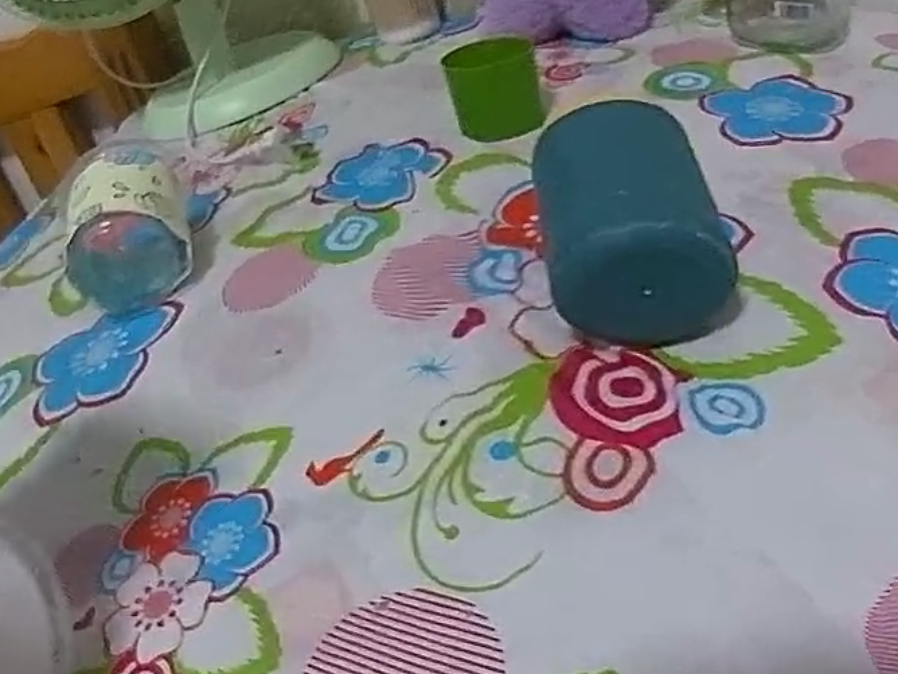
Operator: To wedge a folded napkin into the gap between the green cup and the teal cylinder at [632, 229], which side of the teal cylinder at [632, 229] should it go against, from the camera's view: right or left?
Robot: left
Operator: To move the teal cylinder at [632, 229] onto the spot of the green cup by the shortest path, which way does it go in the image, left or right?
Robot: left
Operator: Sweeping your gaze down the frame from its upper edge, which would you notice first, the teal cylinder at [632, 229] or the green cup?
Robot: the green cup
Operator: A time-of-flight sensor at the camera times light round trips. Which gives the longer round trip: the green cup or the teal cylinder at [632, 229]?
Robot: the green cup
